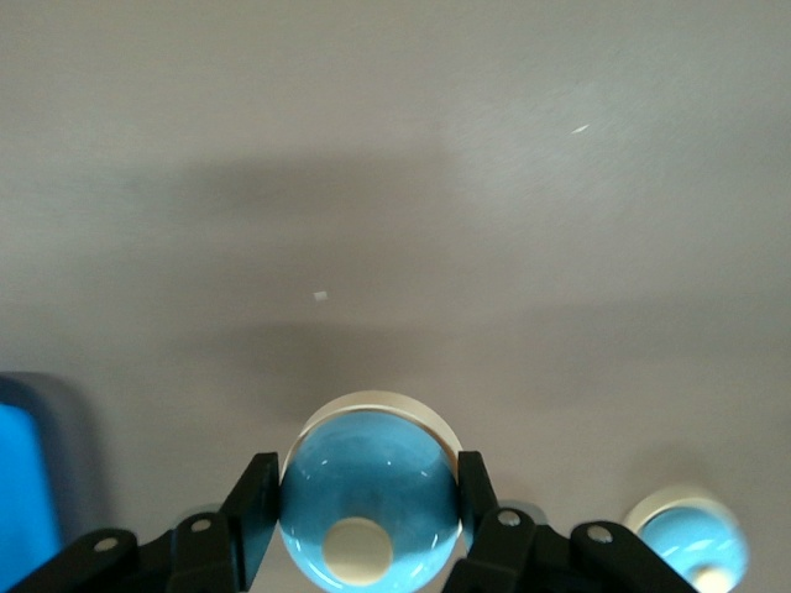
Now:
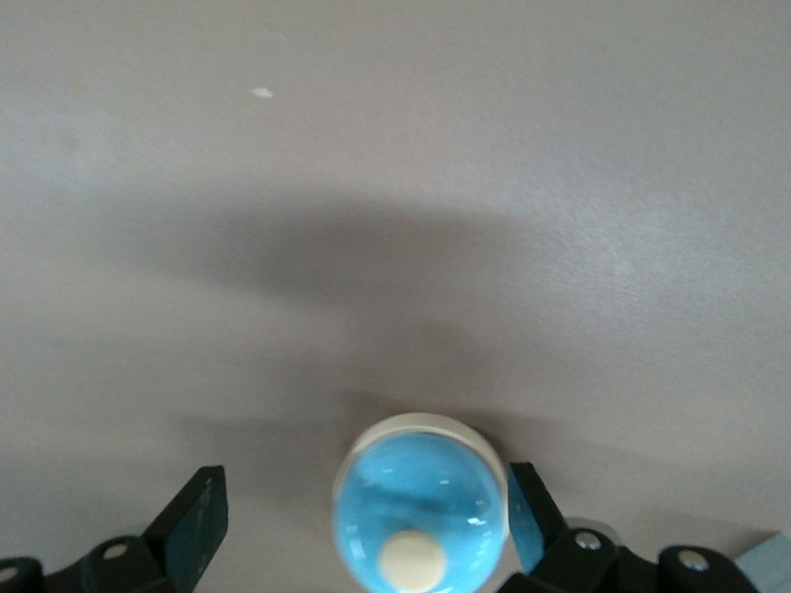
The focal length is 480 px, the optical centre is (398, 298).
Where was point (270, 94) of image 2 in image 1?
[585, 130]
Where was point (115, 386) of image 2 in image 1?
[499, 354]
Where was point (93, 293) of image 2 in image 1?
[474, 296]
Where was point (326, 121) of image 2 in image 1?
[628, 140]
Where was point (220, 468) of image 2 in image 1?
on the gripper
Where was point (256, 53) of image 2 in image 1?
[571, 104]
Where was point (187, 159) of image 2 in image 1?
[531, 189]
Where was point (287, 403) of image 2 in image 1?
[624, 332]
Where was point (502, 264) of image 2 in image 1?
[760, 206]
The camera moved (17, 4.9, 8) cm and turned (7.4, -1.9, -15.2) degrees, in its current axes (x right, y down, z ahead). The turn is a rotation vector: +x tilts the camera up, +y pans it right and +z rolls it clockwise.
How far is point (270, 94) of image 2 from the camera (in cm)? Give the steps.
Same point in image 1: (585, 130)
Lens distortion: small
Without the rotation = (585, 130) rotated by (-7.4, 1.9, 15.2) degrees = (627, 250)
Parallax in x = 627 - 270 = 357 px
Pixels from centre = 627 - 398 = 229 px
Depth = (focal length * move right - pixels from centre * move ahead) / parallax = (480 * 17 - 229 * 8) / 357 = (8160 - 1832) / 357 = 6328 / 357 = 17.7 cm
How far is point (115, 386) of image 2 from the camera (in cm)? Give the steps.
Same point in image 1: (499, 354)
Lens distortion: small
Without the rotation = (499, 354) rotated by (-7.4, 1.9, 15.2) degrees = (491, 446)
Parallax in x = 491 - 115 = 376 px
Pixels from centre = 491 - 398 = 93 px
Depth = (focal length * move right - pixels from centre * move ahead) / parallax = (480 * 17 - 93 * 8) / 376 = (8160 - 744) / 376 = 7416 / 376 = 19.7 cm
